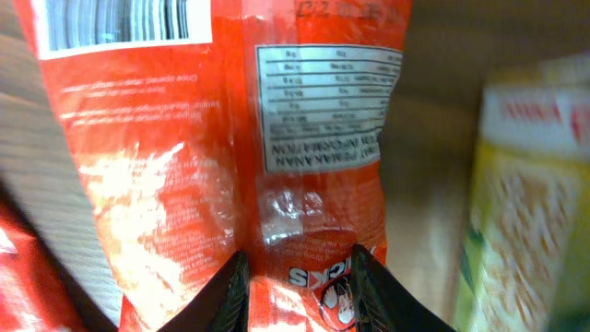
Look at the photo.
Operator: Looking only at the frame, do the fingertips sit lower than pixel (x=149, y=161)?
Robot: yes
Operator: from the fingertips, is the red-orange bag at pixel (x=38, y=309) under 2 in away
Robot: no
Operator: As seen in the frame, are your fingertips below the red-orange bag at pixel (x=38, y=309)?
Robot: no
